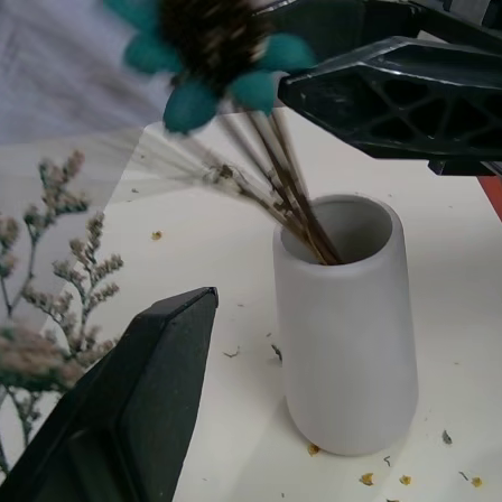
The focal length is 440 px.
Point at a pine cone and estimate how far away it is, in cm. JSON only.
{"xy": [217, 36], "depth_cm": 9.7}
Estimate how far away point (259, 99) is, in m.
0.098
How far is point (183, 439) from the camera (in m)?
0.080
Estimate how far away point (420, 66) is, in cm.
9.5
